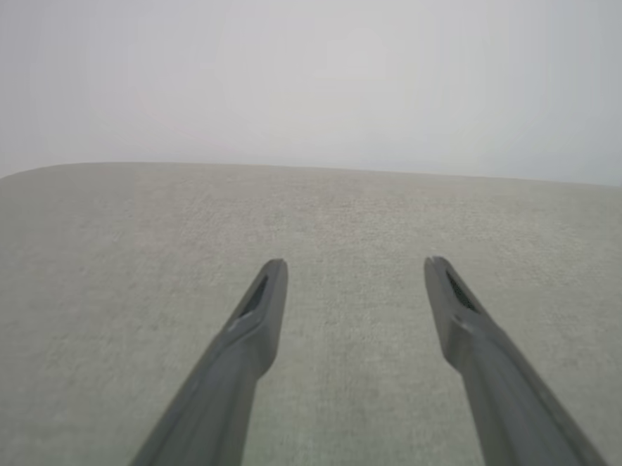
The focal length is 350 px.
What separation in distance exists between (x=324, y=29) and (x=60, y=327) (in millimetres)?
481

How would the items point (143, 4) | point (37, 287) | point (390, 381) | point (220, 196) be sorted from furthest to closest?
point (143, 4) > point (220, 196) > point (37, 287) > point (390, 381)

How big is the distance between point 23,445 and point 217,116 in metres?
0.498

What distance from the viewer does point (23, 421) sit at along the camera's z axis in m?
0.181

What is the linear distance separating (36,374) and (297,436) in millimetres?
145

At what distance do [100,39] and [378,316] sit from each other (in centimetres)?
56.1

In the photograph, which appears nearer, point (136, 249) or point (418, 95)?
point (136, 249)

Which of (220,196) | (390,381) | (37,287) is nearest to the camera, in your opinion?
(390,381)

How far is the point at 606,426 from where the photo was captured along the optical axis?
0.165 meters

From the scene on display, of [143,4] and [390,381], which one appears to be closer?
[390,381]

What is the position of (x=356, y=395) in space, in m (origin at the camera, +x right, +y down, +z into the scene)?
(0.024, 0.086, 0.183)

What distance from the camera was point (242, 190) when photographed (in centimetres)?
36.4

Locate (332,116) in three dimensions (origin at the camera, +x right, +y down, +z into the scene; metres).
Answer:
(0.036, -0.199, 0.571)

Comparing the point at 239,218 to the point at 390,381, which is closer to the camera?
the point at 390,381

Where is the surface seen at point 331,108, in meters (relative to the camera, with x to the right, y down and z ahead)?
(0.034, -0.210, 0.564)

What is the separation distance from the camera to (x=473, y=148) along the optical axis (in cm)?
60.5

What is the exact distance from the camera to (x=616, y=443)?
0.158m

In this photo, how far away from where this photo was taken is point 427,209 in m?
0.327

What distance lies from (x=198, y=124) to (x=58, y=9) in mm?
231

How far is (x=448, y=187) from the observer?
37.1 cm

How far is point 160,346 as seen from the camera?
8.33 inches

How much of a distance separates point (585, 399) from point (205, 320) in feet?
0.747

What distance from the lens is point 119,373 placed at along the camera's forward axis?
0.199 meters
